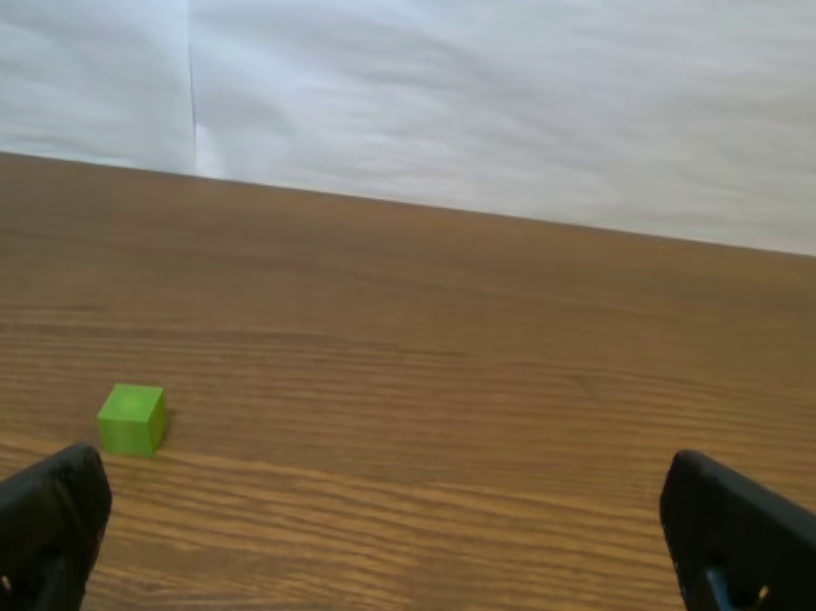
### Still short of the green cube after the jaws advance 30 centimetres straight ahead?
No

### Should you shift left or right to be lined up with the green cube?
Left

